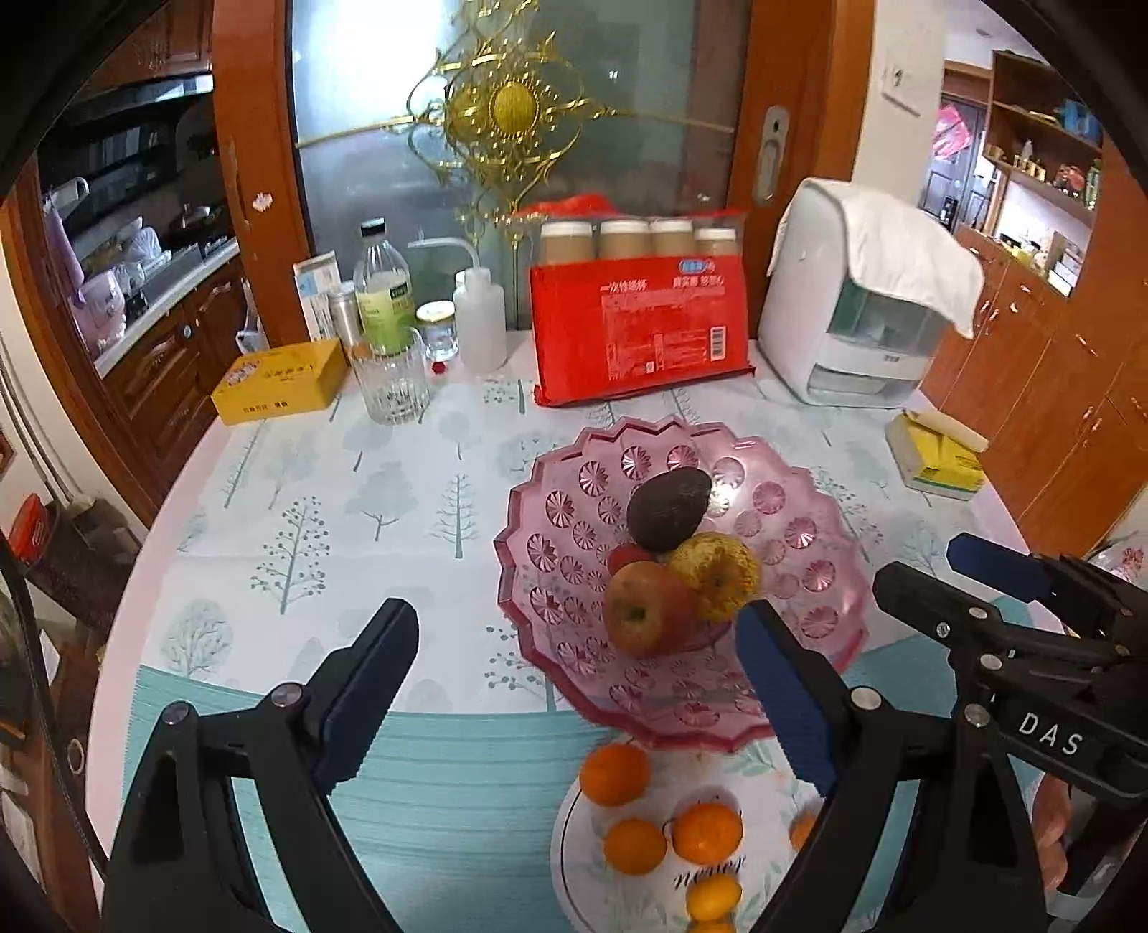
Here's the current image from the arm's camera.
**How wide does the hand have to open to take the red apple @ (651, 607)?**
6.3 centimeters

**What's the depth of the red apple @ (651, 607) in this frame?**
26.7 centimeters

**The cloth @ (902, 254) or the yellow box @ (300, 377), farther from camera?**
the yellow box

